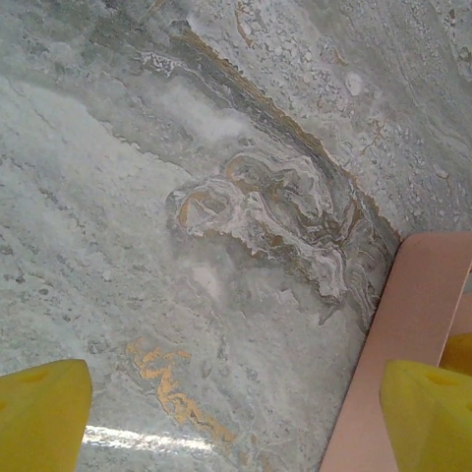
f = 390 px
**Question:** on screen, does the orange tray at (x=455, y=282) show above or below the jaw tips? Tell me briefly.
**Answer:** The orange tray at (x=455, y=282) appears above the jaw tips in the image.

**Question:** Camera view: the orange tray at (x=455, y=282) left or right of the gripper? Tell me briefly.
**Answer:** Right!

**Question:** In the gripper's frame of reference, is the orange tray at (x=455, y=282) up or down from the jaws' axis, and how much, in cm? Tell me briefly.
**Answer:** Move the gripper 2.1 cm down.

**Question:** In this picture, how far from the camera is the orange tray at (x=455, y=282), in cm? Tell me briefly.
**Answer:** Depth: 17.2 cm.

